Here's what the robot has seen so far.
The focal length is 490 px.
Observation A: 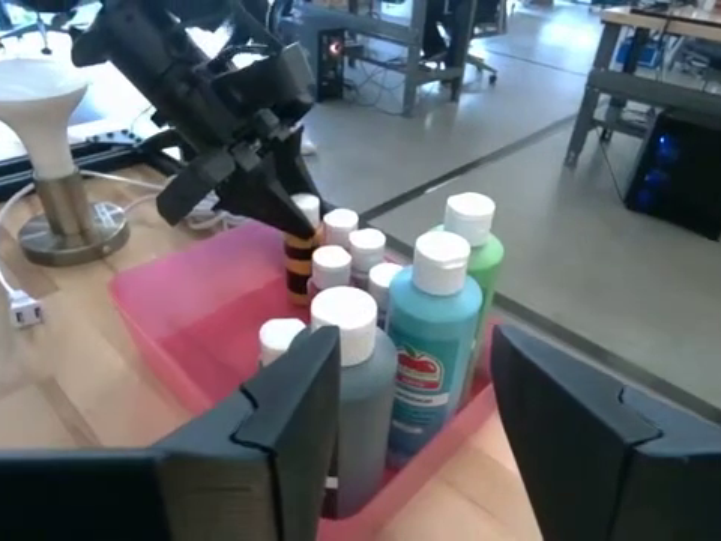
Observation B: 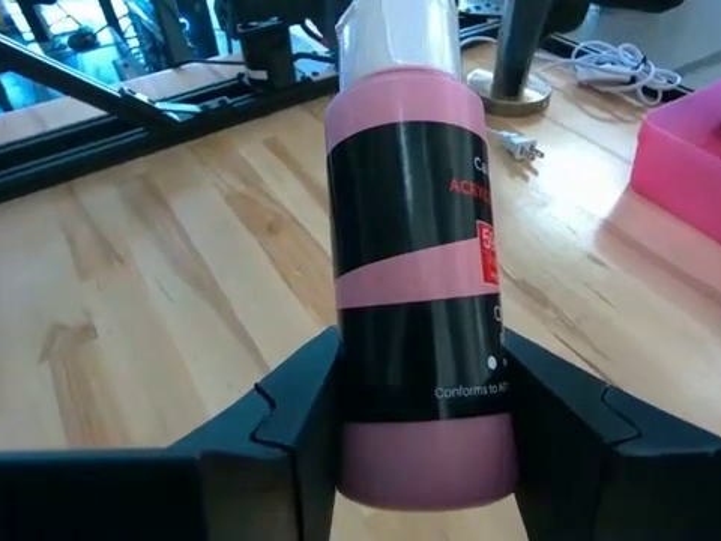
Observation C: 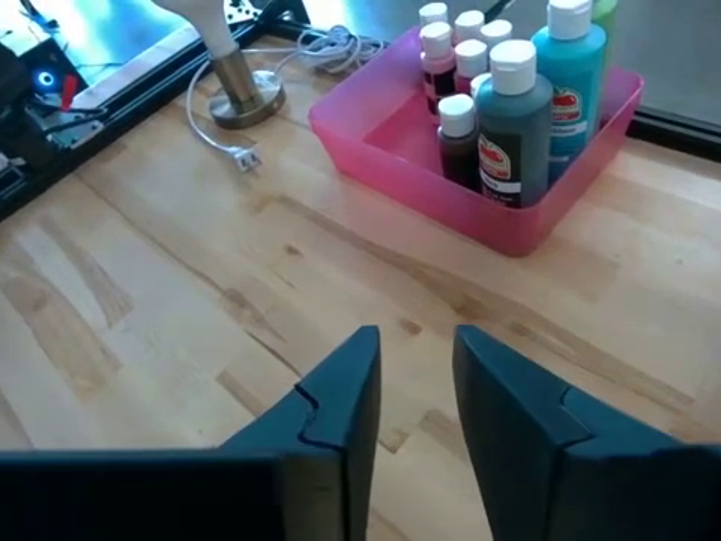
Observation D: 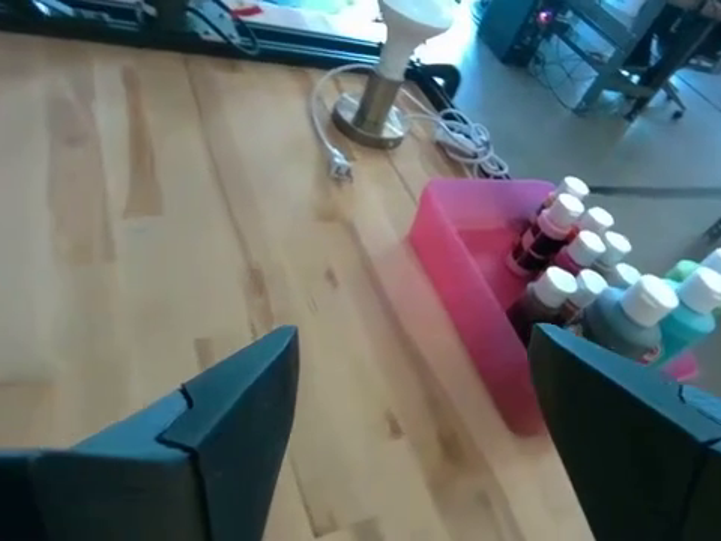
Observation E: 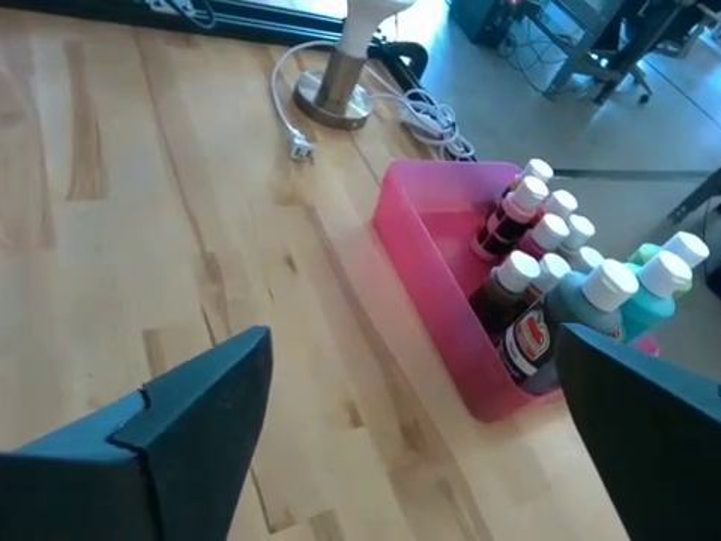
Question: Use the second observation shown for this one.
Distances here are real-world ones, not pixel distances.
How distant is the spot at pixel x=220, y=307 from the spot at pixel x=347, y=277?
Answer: about 11.8 inches

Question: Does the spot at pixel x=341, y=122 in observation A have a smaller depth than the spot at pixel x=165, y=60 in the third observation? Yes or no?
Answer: no

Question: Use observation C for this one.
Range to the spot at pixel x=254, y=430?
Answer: about 2.5 inches

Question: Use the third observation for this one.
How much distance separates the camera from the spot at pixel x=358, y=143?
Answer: about 16.8 inches

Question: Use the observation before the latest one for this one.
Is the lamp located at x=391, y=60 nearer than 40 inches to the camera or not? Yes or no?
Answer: yes

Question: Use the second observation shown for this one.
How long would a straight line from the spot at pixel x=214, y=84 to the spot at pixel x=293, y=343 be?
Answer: about 14.8 inches

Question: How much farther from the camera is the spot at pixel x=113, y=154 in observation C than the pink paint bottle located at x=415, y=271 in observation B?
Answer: 22.2 inches

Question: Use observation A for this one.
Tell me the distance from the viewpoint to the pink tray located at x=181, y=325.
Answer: about 16.2 inches

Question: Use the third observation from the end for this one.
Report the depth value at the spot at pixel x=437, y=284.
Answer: about 15.7 inches

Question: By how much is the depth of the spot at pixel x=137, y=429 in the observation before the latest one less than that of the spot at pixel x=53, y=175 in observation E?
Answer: 13.3 inches

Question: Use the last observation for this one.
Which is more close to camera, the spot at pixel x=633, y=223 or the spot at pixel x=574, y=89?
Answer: the spot at pixel x=633, y=223

